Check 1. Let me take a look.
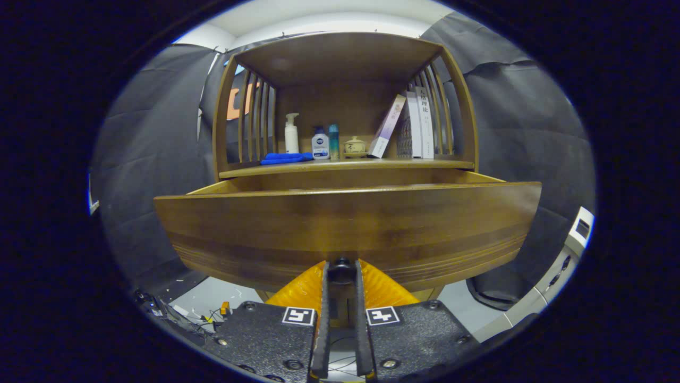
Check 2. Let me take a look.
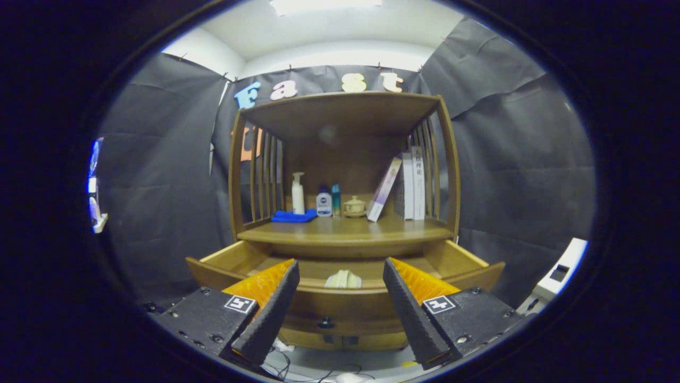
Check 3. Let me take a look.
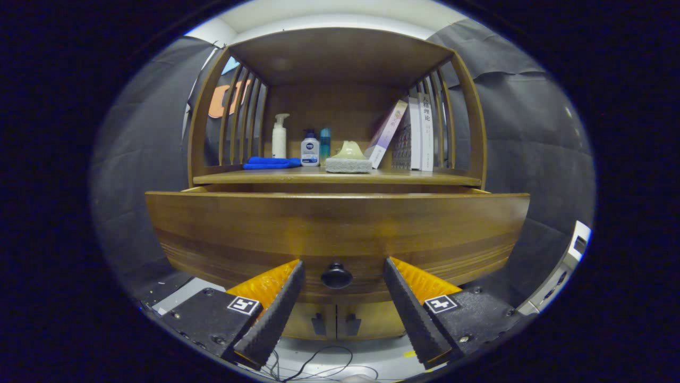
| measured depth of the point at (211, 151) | 75.6 cm |
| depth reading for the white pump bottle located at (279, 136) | 47.0 cm |
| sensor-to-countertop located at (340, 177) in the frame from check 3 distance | 23.7 cm |
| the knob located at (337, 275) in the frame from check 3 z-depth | 12.3 cm |
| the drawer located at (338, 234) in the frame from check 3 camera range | 13.1 cm |
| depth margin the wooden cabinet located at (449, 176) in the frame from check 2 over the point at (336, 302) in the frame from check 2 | 16.6 cm |
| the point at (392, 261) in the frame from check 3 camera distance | 13.0 cm |
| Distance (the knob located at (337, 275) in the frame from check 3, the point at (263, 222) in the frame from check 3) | 7.8 cm |
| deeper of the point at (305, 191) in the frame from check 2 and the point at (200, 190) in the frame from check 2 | The point at (200, 190) in the frame from check 2 |
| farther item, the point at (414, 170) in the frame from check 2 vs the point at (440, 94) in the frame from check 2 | The point at (440, 94) in the frame from check 2 |
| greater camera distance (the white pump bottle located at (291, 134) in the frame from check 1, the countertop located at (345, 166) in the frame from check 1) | The white pump bottle |
